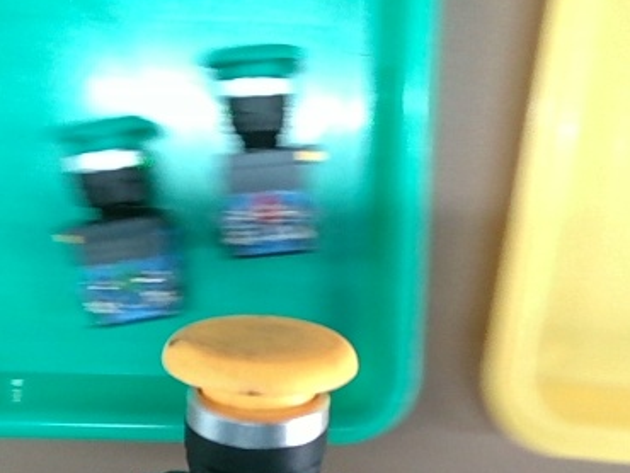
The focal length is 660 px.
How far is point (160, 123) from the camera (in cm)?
27.0
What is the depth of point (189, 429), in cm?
13.5
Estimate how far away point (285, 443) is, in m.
0.129
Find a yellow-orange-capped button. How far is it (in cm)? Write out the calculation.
Location: (261, 364)
Endpoints: (166, 368), (356, 368)
Span in the image = 356 - 166 = 190 px
Real span ≈ 4.0 cm
Depth = focal length · real span / span in the image = 660 · 4.0 / 190 = 13.9 cm
